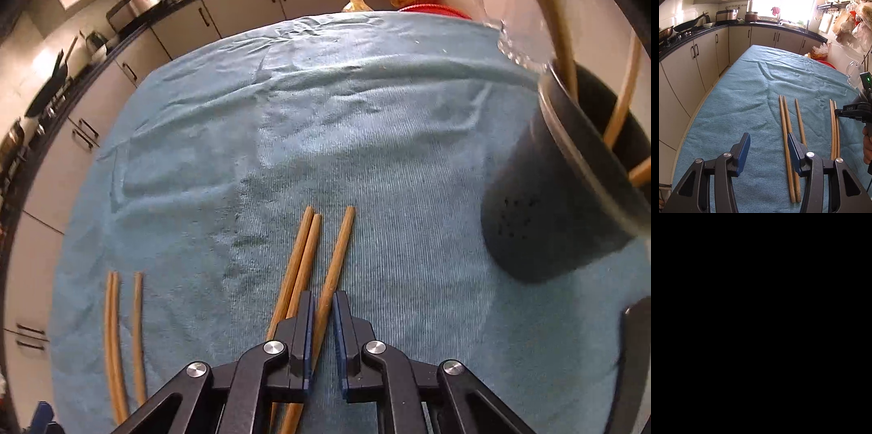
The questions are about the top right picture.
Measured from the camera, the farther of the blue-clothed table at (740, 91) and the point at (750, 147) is the blue-clothed table at (740, 91).
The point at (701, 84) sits 978 mm from the camera.
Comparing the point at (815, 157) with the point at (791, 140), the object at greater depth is the point at (791, 140).
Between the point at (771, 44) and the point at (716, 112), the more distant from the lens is the point at (771, 44).
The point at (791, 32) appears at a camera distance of 1066 mm.
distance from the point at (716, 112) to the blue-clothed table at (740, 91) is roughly 81 mm
